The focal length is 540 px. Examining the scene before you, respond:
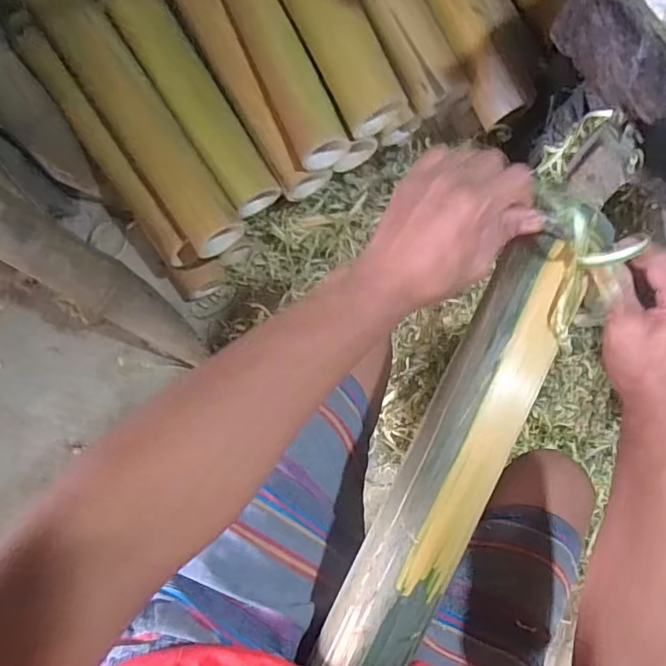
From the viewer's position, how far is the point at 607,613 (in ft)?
1.006

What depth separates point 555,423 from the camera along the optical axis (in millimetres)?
787

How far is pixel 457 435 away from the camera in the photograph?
15.14 inches

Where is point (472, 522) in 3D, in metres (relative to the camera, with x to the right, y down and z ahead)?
(0.106, 0.143, 0.378)

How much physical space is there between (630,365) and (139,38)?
744 millimetres

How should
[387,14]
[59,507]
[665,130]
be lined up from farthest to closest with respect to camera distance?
[387,14]
[665,130]
[59,507]

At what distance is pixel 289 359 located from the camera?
338mm

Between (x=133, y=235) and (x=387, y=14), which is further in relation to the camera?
(x=133, y=235)

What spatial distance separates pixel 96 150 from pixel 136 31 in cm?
17.1

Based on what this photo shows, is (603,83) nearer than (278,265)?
Yes

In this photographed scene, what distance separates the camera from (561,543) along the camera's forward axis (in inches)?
20.10

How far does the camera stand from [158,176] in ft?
2.612

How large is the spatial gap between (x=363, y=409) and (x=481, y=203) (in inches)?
9.90

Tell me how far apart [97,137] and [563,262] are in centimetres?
71.4

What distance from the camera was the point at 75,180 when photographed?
0.909 m

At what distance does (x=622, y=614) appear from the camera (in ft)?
0.990

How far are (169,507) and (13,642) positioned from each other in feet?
0.308

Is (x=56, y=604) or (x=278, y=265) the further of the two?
(x=278, y=265)

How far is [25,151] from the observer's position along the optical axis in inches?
33.44

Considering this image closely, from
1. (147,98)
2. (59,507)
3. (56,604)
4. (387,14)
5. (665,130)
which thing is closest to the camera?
(56,604)

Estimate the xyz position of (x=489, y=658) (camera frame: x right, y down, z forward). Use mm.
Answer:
(140, 292, 429)

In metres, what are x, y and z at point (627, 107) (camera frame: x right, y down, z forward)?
(0.275, -0.202, 0.509)

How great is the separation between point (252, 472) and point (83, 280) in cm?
52.4
